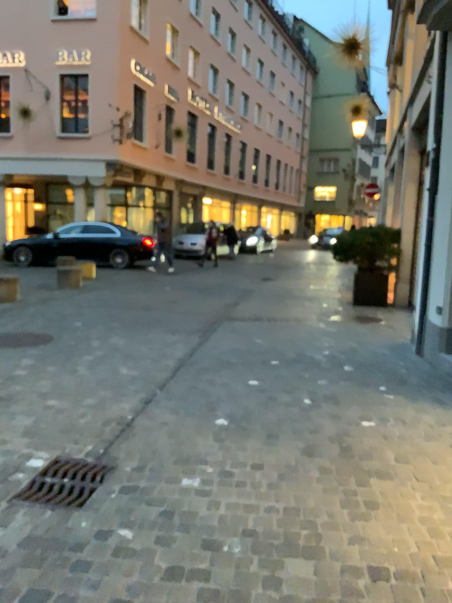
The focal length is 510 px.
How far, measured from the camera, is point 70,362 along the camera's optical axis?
471cm

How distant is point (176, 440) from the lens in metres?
3.17

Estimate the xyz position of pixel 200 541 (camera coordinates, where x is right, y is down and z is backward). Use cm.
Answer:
(-11, 104, -214)

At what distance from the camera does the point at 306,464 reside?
287 cm

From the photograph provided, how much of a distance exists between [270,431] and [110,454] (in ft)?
3.37

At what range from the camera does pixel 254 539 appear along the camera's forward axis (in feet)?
7.08

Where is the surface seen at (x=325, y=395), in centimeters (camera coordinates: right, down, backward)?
(79, 79, -400)

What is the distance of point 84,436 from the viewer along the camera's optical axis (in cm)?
323

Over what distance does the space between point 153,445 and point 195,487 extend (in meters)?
0.59

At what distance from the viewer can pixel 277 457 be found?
2947 millimetres

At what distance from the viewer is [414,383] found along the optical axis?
4.32 metres

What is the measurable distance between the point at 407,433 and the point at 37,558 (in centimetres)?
232

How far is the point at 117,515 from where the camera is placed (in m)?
2.35

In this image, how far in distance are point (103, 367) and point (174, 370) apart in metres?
0.64

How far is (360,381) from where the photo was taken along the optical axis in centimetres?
436

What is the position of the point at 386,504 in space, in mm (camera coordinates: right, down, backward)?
(779, 1011, -2455)

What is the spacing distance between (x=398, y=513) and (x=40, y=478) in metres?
1.82
